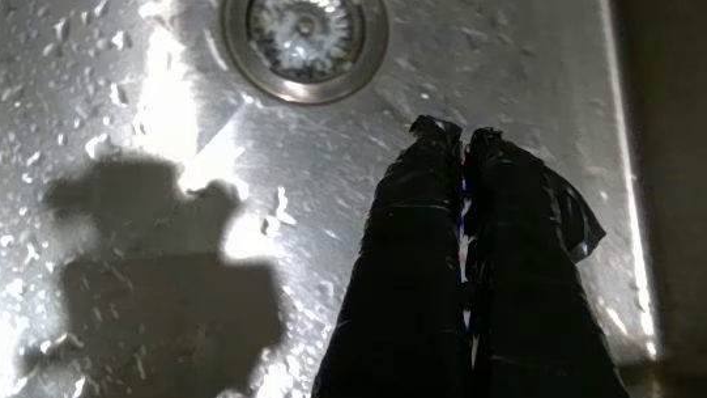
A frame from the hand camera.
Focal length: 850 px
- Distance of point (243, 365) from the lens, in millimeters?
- ~548 mm.
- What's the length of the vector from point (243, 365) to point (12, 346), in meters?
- ~0.140 m.
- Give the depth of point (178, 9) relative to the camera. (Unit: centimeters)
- ~57.4 cm.
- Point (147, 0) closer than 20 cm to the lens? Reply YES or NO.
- NO.
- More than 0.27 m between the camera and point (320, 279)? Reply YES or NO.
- YES.
